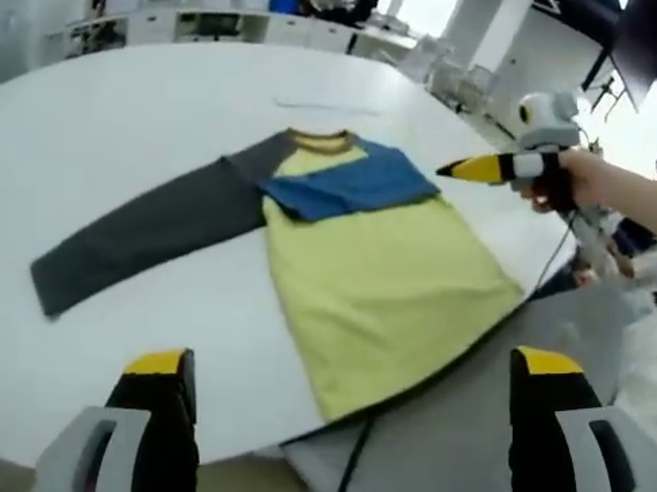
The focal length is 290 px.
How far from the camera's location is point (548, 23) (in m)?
2.530

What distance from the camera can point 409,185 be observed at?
48.2 centimetres

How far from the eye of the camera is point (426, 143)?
0.653 meters

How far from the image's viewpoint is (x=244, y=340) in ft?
0.824

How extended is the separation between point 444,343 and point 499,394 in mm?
116

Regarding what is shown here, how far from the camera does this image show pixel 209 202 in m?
0.343

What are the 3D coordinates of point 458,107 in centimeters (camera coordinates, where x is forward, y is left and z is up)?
(325.7, -172.9, 187.7)

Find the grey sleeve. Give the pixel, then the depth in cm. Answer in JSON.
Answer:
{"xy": [143, 233], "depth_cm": 28.5}

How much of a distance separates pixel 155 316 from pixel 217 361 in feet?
0.250

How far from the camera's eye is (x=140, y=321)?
0.741 ft

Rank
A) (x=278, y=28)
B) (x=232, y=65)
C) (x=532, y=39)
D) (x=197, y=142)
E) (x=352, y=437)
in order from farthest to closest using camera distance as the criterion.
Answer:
(x=532, y=39)
(x=278, y=28)
(x=232, y=65)
(x=197, y=142)
(x=352, y=437)

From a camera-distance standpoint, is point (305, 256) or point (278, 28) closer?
point (305, 256)

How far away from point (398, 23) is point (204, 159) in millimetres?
4818

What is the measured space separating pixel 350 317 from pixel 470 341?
0.526ft

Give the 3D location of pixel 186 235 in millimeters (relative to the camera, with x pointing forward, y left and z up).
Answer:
(302, 164, 11)

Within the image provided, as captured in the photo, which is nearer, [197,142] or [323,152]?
[197,142]

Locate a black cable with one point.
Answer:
(346,481)

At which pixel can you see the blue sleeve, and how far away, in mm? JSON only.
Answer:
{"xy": [354, 189], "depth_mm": 435}

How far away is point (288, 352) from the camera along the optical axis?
10.04 inches

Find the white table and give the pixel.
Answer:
(70, 119)

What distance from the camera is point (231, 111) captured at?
0.505m
